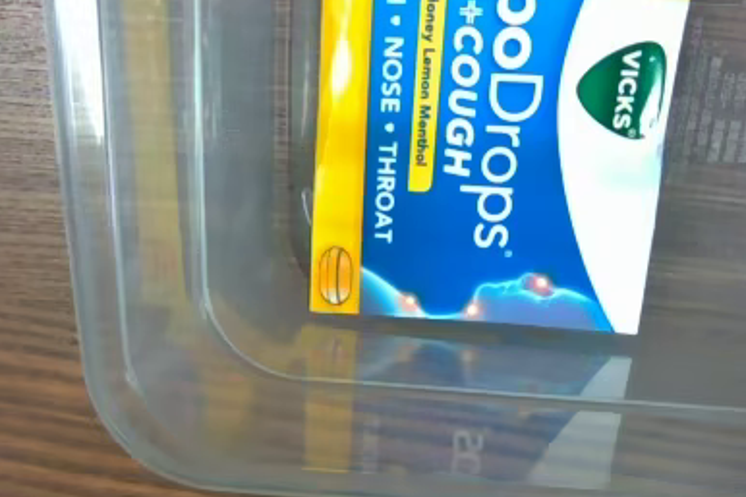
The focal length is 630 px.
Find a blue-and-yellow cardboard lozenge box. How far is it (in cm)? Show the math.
Position in the image: (499, 78)
Endpoints: (320, 133), (659, 156)
Apparent size = √((659 - 320)² + (156 - 133)²) = 340 px
Physical size ≈ 7.7 cm
Distance from the camera = focal length × physical size / apparent size = 630 × 7.7 / 340 = 14.3 cm
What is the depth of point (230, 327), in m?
0.19
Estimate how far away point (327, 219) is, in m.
0.15
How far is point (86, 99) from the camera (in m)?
0.17
